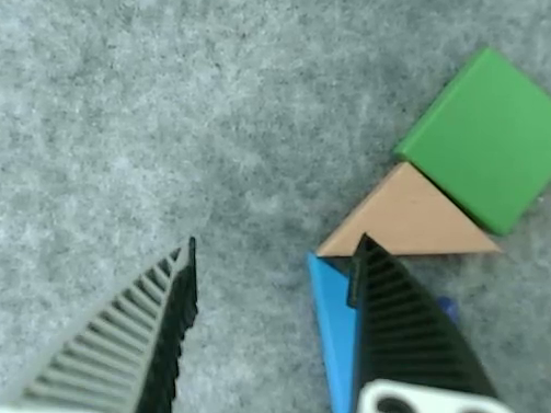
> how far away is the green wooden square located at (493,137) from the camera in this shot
approx. 13.0 centimeters
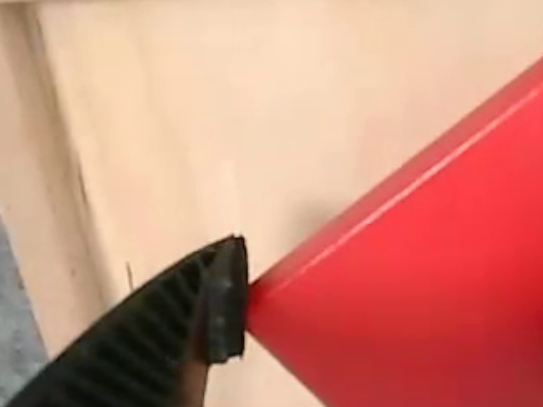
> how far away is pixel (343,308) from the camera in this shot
approx. 11.6 centimeters
